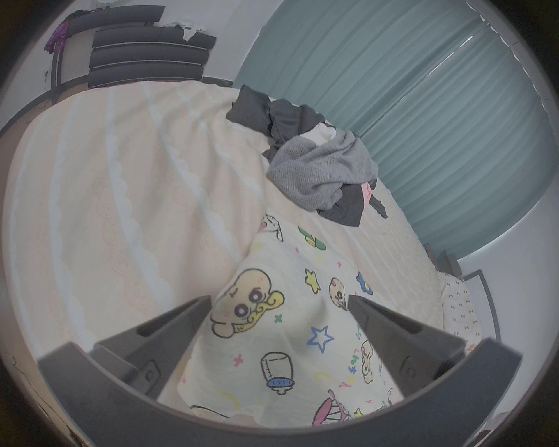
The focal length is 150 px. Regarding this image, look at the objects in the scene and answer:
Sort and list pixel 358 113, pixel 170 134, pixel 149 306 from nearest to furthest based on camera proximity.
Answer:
pixel 149 306
pixel 170 134
pixel 358 113

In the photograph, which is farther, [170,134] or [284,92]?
[284,92]

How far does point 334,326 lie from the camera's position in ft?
0.372

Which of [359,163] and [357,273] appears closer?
[357,273]

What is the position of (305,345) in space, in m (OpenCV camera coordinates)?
(0.021, 0.093, 0.095)

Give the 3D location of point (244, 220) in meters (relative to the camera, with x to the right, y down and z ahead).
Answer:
(-0.039, -0.003, 0.169)

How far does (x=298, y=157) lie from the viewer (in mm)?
240

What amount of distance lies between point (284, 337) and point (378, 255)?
0.353 m

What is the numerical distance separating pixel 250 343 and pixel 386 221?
2.050 feet

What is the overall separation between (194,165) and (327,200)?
0.217 meters

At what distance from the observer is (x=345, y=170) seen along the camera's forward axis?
0.898 ft

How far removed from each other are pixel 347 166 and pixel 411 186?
132.3 cm

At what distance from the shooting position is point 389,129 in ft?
3.150

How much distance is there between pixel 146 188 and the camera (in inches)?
4.67

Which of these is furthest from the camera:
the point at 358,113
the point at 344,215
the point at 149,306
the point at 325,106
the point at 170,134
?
the point at 325,106

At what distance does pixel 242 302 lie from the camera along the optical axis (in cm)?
8.8

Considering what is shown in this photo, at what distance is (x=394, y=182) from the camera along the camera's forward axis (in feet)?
3.738

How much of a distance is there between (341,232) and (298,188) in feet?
0.430

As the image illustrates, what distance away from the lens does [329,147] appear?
258 mm

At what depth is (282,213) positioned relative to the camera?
21.0cm

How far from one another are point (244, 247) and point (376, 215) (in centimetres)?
48.7

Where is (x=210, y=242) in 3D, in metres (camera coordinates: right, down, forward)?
(-0.065, 0.019, 0.134)

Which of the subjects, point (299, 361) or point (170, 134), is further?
point (170, 134)
